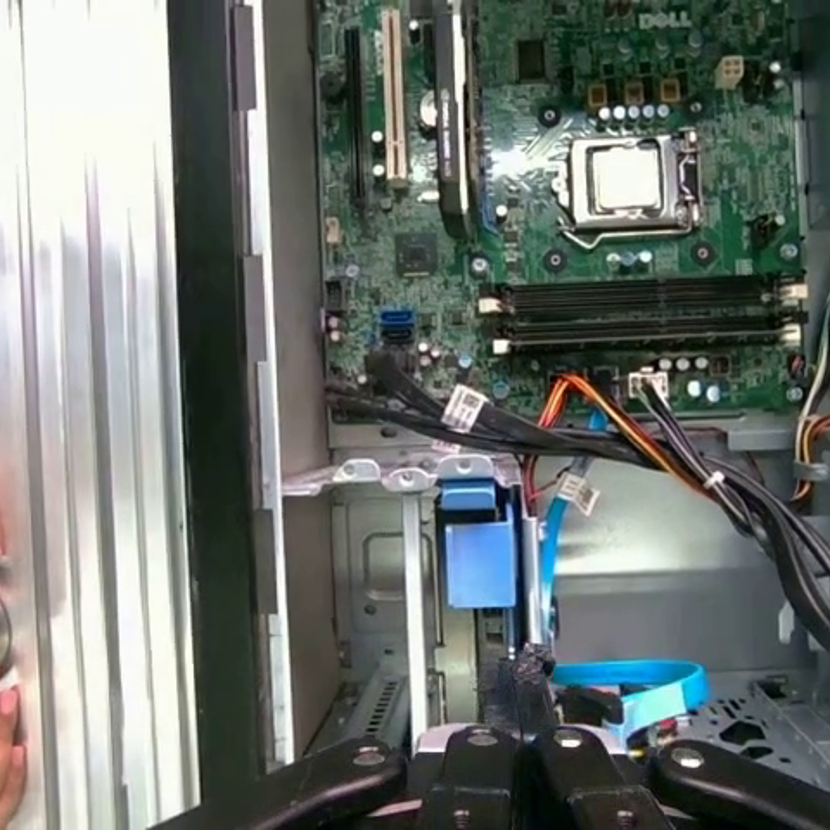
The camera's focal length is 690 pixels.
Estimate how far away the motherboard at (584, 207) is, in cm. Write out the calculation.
Physical size ≈ 24.4 cm
Edges: (322, 207), (798, 207)
Size in the image = 798 − 322 = 476 px
Depth = focal length × physical size ÷ size in the image = 690 × 24.4 ÷ 476 = 35.4 cm
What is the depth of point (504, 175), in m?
0.352
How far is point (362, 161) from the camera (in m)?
0.346
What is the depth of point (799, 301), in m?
0.342
